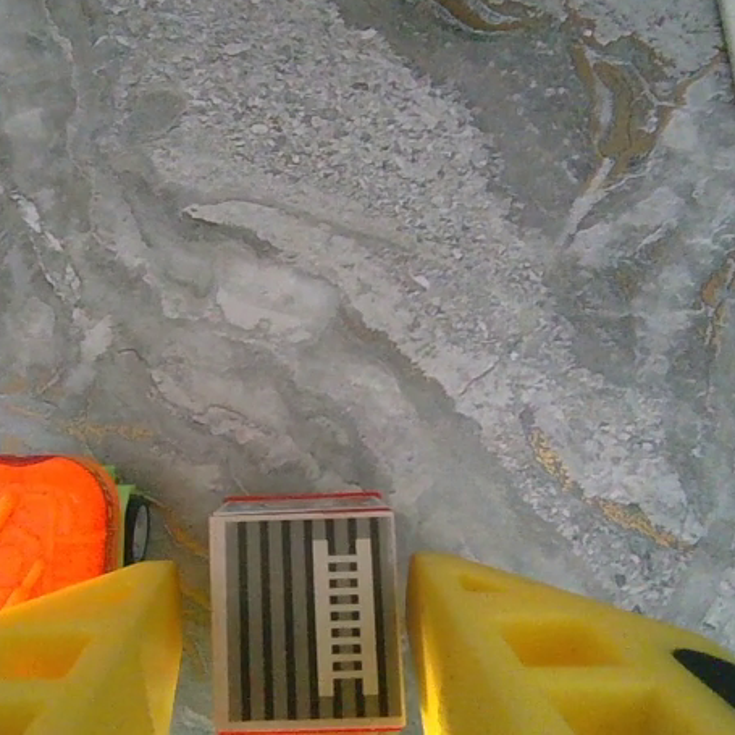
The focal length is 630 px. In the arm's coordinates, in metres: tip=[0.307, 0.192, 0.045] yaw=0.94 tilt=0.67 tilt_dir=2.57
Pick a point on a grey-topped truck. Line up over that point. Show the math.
Grey-topped truck: pixel (306, 630)
Where the gripper would land: (295, 586)
Offset right in the picture ≈ 0.002 m
Offset up in the picture ≈ -0.004 m
Picture right, in the arm's axes = (cos(yaw), sin(yaw)) = (cos(0.94), sin(0.94)) = (0.590, 0.808)
Picture up, in the arm's axes = (-sin(yaw), cos(yaw)) = (-0.808, 0.590)
Move = offset right × picture right + offset up × picture up = 0.002 × (0.590, 0.808) + (-0.004) × (-0.808, 0.590) = (0.004, -0.001) m
Goal = tip + move = (0.307, 0.192) + (0.004, -0.001) = (0.311, 0.191) m
Length of the move = √(0.004² + (-0.001)²) = 0.004 m
Lined up already (within 0.02 m)? 0.004 < 0.02, so yes
